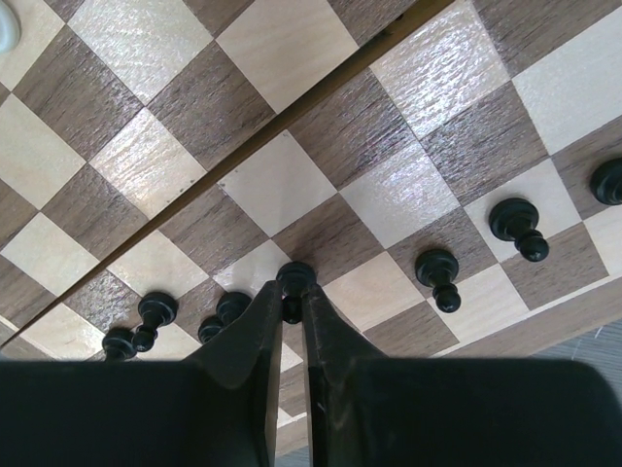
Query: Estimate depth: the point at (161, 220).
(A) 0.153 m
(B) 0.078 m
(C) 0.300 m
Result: (A)
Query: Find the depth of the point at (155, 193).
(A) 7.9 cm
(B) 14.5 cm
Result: (B)
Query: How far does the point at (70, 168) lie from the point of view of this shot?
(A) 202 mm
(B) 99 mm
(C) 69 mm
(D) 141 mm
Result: (D)
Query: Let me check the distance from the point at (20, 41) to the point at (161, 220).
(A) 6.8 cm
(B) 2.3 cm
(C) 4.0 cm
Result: (A)
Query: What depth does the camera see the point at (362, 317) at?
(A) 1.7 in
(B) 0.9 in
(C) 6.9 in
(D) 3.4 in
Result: (C)
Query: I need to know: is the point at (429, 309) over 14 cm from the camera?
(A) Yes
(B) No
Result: (A)
